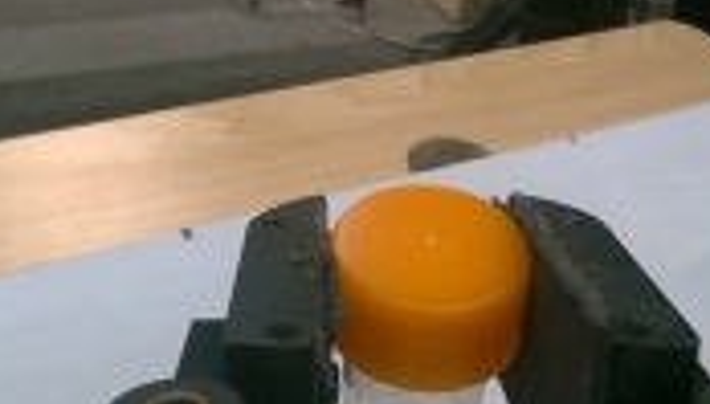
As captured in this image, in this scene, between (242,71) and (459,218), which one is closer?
(459,218)

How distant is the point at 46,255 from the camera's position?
345mm

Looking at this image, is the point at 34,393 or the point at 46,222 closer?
the point at 34,393

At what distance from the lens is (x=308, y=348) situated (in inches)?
2.99

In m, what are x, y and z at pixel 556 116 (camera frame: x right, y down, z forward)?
(0.108, -0.045, 0.484)

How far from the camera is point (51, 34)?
1.650m

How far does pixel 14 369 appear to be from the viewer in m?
0.278

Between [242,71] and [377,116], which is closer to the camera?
[377,116]

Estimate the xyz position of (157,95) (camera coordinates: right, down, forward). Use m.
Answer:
(-0.348, -0.185, 1.555)

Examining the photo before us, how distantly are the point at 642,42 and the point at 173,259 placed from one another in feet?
1.197

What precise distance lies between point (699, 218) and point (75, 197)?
277 mm

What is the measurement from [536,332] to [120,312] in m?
0.236

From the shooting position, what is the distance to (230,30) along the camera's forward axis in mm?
1767

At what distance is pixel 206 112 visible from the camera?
436 mm

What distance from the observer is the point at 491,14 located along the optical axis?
1.582 metres

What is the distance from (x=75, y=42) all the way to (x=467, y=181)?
1.398 m

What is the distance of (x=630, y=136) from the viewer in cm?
44.7

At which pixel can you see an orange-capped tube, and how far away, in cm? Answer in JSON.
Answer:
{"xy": [410, 385], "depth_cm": 9.3}
